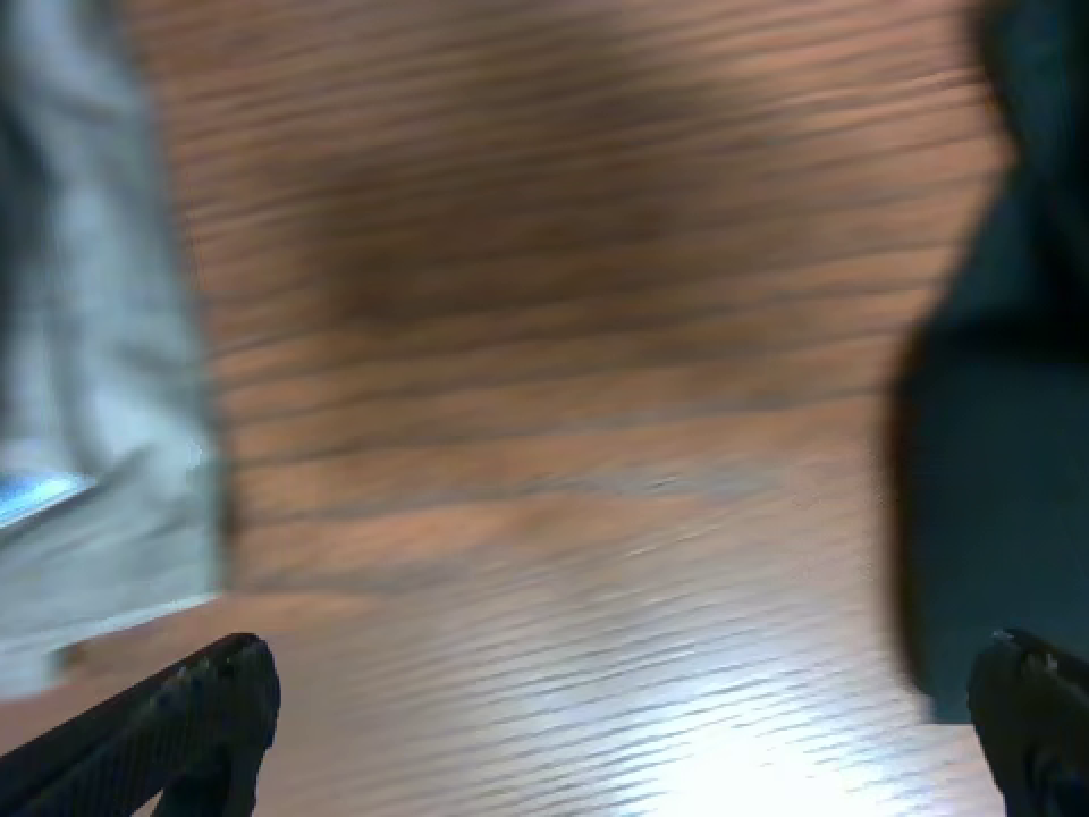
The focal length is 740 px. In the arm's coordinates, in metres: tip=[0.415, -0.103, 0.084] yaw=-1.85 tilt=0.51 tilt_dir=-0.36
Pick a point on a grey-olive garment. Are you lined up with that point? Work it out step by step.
Grey-olive garment: at (100, 563)
Spot straight below the gripper: (606, 560)
Error right in the picture ≈ -0.115 m
Error up in the picture ≈ 0.000 m
Picture right, in the arm's axes = (cos(yaw), sin(yaw)) = (cos(-1.85), sin(-1.85)) = (-0.276, -0.961)
Picture up, in the arm's axes = (-sin(yaw), cos(yaw)) = (0.961, -0.276)
Move = error right × picture right + error up × picture up = -0.115 × (-0.276, -0.961) + 0.000 × (0.961, -0.276) = (0.032, 0.111) m
Target = tip + move = (0.415, -0.103) + (0.032, 0.111) = (0.447, 0.008) m
Length of the move = √(0.032² + 0.111²) = 0.116 m
Lined up (within 0.02 m)? 0.116 ≥ 0.02, so no
